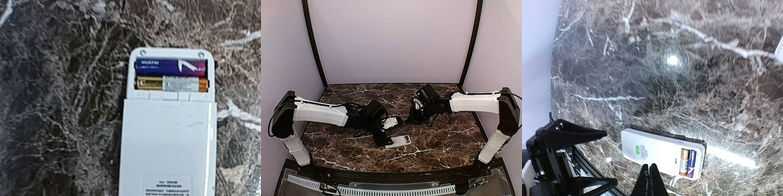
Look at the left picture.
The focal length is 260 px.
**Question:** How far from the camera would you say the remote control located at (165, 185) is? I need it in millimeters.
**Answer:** It's 139 mm away.

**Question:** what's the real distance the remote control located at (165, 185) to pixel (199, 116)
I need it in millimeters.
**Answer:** 44 mm or so.

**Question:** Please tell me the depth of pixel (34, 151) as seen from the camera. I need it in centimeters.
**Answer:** 17.2 cm.

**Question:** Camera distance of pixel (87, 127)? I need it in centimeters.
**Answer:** About 17.1 cm.

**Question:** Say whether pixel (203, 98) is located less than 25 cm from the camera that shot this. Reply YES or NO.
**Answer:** YES.

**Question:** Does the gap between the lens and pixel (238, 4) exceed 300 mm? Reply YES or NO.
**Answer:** NO.

